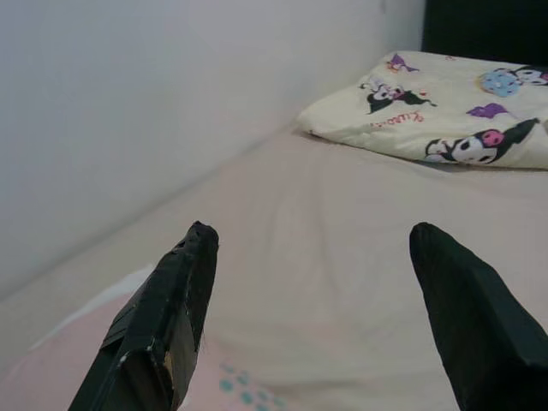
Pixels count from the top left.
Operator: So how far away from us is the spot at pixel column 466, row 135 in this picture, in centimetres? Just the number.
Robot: 82.2
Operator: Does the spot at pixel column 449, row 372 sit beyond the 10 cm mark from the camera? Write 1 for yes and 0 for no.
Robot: 0
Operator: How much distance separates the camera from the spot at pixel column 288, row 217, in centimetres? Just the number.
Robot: 74.9
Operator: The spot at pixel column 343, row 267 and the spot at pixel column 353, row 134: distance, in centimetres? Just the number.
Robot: 44.4
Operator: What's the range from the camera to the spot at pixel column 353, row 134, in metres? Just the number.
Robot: 0.938
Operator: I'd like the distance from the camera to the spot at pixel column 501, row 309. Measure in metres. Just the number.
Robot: 0.067
